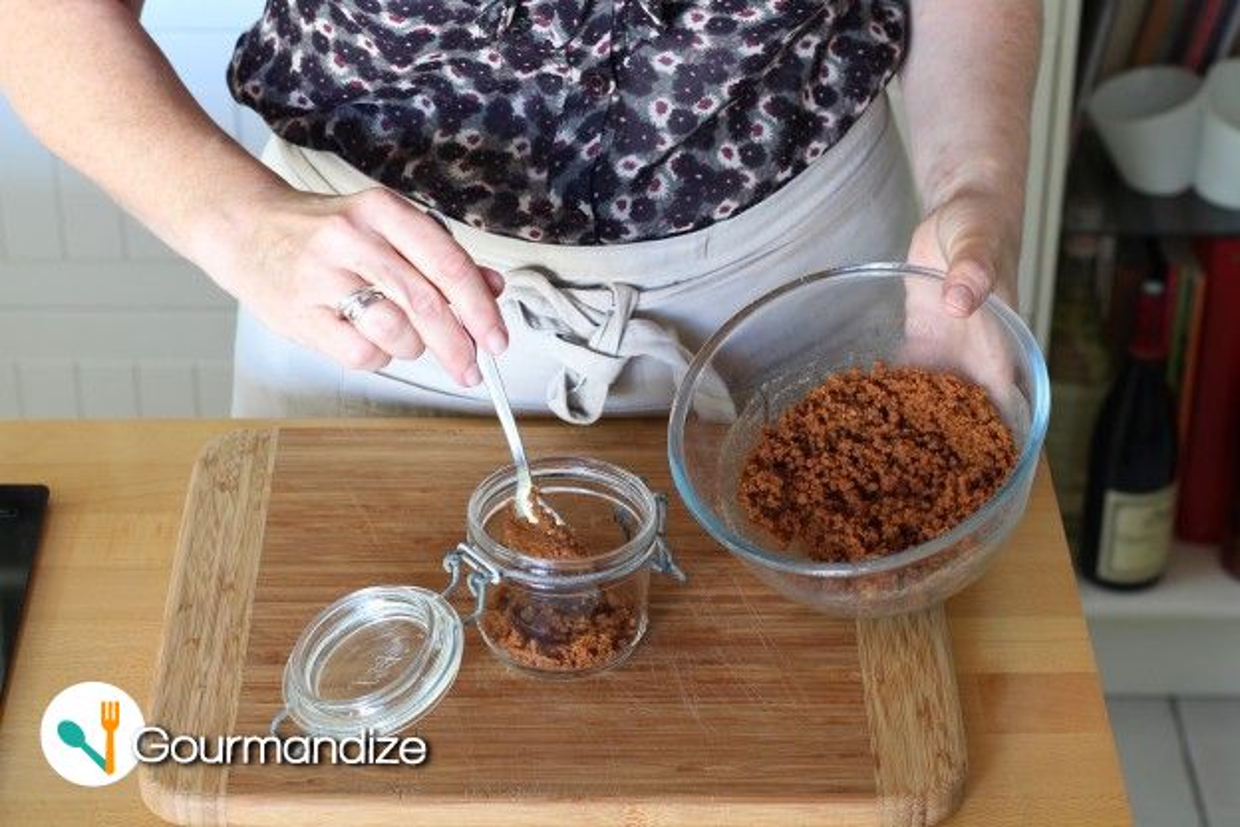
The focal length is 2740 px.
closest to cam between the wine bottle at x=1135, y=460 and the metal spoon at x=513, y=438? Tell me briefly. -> Closer: the metal spoon
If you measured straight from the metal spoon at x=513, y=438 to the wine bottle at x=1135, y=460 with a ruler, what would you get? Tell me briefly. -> 1.00 m or so.
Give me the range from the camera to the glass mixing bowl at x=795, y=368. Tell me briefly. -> Roughly 1.52 m from the viewpoint.
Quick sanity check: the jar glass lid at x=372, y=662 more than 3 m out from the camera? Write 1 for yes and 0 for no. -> 0
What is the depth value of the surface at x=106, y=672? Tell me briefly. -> Looks like 1.46 m.
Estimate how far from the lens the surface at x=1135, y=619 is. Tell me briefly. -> About 2.44 m from the camera.
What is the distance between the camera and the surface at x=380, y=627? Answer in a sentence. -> It's roughly 1.44 m from the lens.
